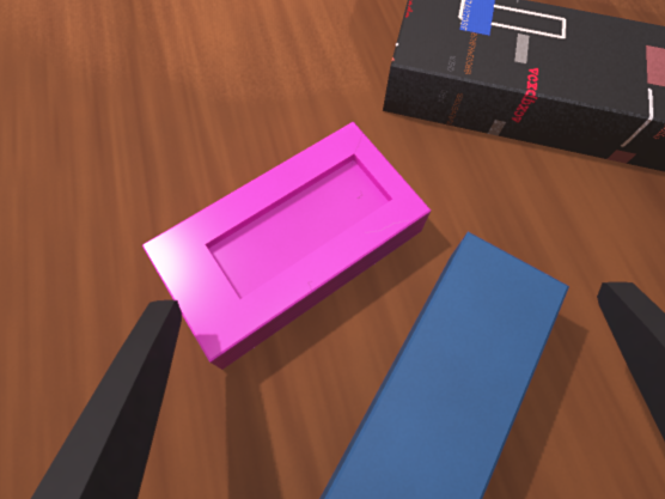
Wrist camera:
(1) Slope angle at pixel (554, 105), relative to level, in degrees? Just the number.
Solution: 89
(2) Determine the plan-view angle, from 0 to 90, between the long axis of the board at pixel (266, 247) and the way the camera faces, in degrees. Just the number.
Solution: 53
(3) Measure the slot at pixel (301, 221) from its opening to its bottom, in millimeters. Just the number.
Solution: 4
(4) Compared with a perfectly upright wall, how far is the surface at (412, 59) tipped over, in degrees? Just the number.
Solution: 90
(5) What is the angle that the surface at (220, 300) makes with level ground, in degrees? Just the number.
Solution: 0
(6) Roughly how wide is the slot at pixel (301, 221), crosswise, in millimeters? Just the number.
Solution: 21
